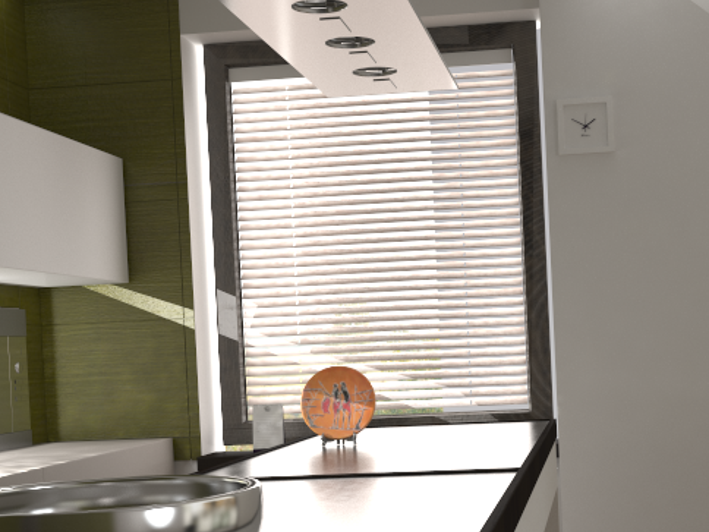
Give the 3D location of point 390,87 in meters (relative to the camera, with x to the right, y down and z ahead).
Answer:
(0.09, -0.43, 3.16)

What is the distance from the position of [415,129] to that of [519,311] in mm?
744

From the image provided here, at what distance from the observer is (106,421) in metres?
4.62

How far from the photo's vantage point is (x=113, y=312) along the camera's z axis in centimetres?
464

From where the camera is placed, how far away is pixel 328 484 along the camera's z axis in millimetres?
2216

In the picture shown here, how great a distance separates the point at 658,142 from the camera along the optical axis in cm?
421

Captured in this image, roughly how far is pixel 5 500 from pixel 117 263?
326 cm

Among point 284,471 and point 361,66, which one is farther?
point 361,66

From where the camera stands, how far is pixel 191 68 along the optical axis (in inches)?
187

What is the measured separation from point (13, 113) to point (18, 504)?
3470 millimetres

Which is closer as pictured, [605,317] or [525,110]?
[605,317]

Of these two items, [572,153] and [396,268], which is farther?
[396,268]

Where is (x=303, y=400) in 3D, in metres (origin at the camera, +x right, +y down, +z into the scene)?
(-0.12, 0.33, 3.16)

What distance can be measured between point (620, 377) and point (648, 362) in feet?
0.34

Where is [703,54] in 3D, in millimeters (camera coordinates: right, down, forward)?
(1131, -682, 4199)

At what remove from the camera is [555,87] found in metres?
4.28

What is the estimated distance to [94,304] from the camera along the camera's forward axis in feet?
15.3

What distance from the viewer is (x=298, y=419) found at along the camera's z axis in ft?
15.3

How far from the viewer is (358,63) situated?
9.51 feet

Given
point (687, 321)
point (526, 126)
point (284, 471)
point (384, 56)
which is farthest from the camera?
point (526, 126)

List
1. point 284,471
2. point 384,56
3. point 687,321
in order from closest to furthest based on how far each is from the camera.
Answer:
1. point 284,471
2. point 384,56
3. point 687,321

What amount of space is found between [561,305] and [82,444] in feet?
5.48

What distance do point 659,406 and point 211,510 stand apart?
3248mm
